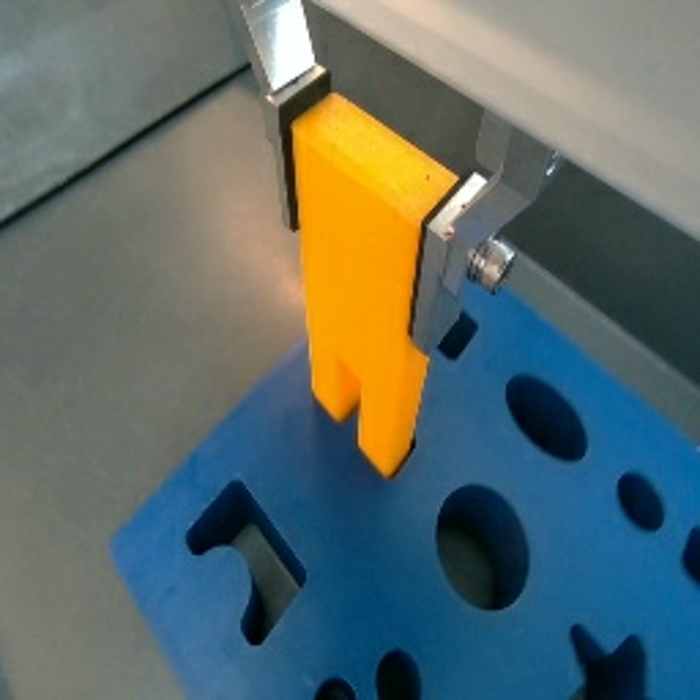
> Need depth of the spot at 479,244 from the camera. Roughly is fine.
It's about 11cm away.
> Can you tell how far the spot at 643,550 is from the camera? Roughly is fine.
It's roughly 19cm from the lens.
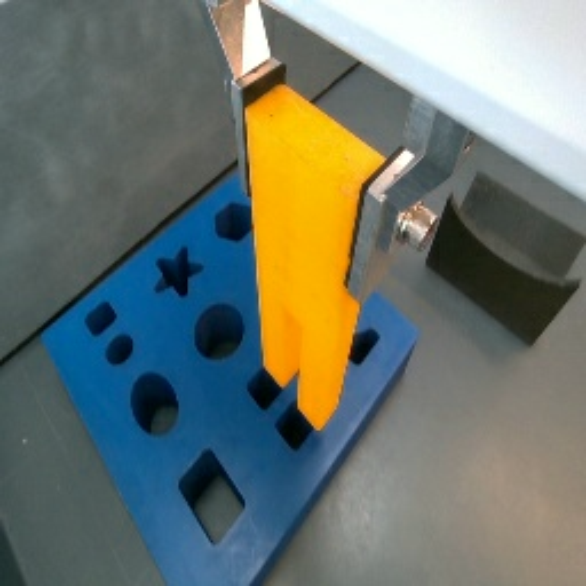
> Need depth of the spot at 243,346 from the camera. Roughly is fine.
It's about 29cm away.
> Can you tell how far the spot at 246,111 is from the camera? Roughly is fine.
It's roughly 14cm from the lens.
